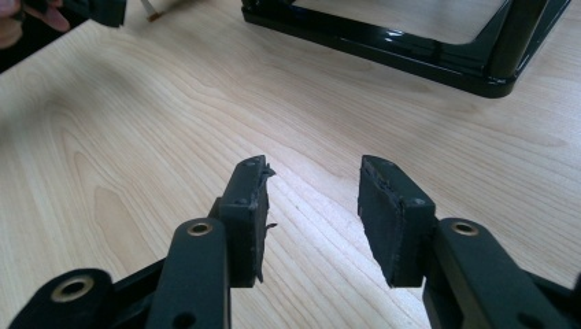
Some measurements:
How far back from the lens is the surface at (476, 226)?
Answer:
2.8 in
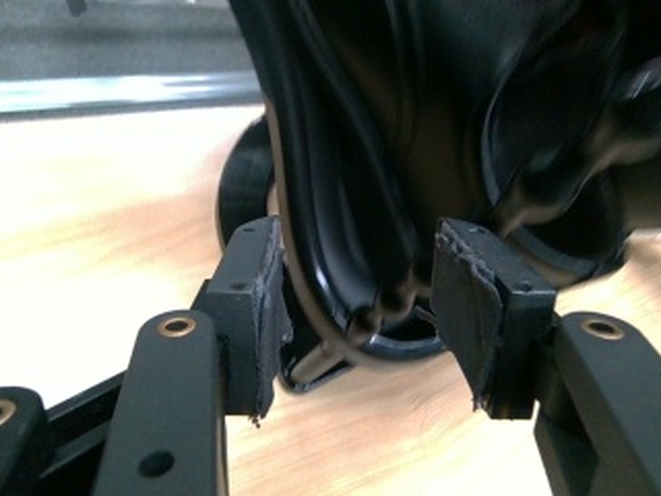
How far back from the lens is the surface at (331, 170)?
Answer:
7.9 in
